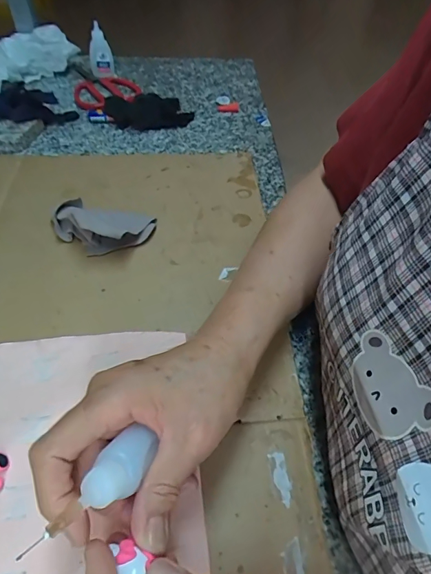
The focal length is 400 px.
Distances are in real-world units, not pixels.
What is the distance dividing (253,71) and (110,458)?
65.9 cm

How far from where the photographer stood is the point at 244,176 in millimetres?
467

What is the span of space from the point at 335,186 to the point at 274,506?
0.24 m

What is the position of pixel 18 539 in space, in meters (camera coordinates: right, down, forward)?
(-0.112, 0.144, 0.229)

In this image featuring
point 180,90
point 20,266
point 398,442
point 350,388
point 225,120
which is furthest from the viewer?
point 180,90

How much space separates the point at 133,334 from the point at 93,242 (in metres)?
0.10

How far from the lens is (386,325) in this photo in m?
0.19

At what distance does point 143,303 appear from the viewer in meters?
0.34

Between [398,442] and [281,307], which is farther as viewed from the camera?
[281,307]

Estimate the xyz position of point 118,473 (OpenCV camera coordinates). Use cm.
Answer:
(-4.3, 8.3, 18.0)

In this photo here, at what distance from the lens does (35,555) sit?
8.75 inches

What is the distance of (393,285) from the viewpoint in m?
0.19

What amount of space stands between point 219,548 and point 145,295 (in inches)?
7.57

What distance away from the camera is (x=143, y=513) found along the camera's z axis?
0.19 meters

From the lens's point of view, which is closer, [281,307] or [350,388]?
[350,388]

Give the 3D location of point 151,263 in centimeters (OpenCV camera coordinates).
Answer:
(-5.8, -2.1, 36.4)

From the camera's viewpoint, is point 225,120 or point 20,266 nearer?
point 20,266

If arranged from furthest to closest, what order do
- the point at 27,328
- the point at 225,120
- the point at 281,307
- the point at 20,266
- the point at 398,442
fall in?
the point at 225,120 → the point at 20,266 → the point at 27,328 → the point at 281,307 → the point at 398,442

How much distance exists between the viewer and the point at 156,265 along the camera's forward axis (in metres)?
0.36

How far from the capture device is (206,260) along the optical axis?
1.228 feet

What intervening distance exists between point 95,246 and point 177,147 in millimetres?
214

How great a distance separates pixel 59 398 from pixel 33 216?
0.22 m

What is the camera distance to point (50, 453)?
0.18 meters
